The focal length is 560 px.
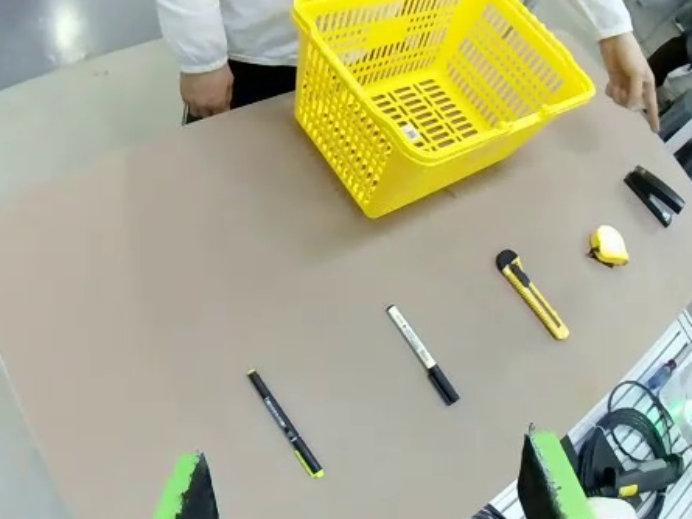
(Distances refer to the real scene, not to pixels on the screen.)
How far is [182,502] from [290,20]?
0.780 m

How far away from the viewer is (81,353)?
0.543 meters

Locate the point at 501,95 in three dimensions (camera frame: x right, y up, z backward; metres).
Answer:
(0.234, 0.247, -0.803)

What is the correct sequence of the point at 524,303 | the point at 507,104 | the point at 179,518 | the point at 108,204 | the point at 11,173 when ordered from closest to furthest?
the point at 179,518 < the point at 108,204 < the point at 524,303 < the point at 507,104 < the point at 11,173

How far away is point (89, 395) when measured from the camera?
0.527 meters

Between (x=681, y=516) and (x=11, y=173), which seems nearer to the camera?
(x=681, y=516)

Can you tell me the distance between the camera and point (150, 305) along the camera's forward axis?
58.9 centimetres

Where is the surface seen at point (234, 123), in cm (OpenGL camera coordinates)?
(-14.8, 18.2, -72.5)

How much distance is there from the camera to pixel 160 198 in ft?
2.126

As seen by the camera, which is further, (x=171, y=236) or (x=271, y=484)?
(x=171, y=236)

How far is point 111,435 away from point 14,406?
38.54 inches

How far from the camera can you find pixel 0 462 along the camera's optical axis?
117.3 cm

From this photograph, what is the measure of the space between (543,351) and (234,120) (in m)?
0.514

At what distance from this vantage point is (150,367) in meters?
0.559

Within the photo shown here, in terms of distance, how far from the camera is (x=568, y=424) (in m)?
0.673

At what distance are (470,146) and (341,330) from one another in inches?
9.88

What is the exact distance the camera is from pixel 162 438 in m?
0.531

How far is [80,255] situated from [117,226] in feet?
0.185

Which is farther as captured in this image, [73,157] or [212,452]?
[73,157]

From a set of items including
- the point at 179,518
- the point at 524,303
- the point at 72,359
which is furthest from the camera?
the point at 524,303

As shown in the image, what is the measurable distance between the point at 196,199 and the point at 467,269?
35.6cm

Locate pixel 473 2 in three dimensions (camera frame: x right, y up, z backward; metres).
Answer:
(0.190, 0.381, -0.762)

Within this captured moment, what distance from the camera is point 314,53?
0.600m
